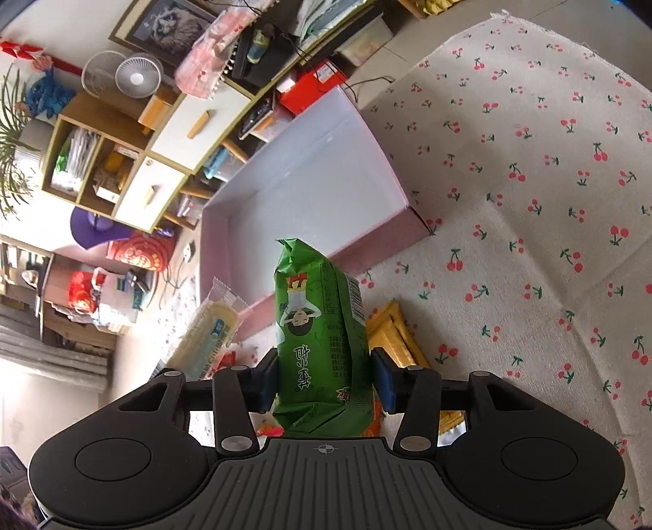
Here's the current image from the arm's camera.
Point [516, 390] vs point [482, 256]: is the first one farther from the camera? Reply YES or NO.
NO

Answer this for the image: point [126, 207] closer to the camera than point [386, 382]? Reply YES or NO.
NO

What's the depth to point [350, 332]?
5.1 inches or so.

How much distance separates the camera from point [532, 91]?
7.1 inches, roughly.

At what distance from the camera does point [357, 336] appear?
Maybe 5.2 inches.

